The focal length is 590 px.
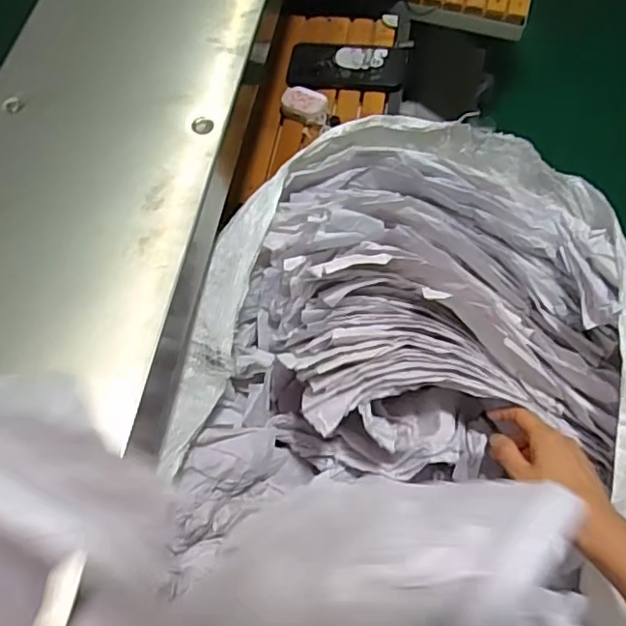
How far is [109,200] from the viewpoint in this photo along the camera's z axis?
20.95 inches

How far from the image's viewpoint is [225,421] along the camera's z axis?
23.64 inches

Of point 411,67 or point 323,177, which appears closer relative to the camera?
point 323,177

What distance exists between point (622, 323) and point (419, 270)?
0.583ft

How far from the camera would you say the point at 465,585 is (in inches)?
5.61

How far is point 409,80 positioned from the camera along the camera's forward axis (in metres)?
1.271

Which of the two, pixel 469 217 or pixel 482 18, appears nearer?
pixel 469 217

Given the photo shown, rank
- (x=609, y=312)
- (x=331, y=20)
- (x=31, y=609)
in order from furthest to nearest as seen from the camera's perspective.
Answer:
(x=331, y=20) > (x=609, y=312) > (x=31, y=609)

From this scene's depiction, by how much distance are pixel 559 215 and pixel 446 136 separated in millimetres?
128

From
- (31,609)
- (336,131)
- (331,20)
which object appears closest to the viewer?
(31,609)

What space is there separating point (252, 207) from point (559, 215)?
0.285 meters

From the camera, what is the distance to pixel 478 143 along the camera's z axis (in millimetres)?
554

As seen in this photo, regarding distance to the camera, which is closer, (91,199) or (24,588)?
(24,588)

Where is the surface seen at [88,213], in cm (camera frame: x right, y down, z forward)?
(-20.0, -8.9, 52.4)

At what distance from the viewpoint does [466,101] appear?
1.401 m

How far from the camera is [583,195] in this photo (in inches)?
21.19

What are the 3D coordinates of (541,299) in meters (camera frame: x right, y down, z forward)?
(0.218, -0.012, 0.562)

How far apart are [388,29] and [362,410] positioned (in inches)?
24.23

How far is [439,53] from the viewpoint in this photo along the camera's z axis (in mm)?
1288

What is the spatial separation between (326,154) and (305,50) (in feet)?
1.163

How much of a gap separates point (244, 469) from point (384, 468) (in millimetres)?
147

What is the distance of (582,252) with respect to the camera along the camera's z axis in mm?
524

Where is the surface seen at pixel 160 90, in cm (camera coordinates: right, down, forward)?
(-14.7, -21.6, 57.1)
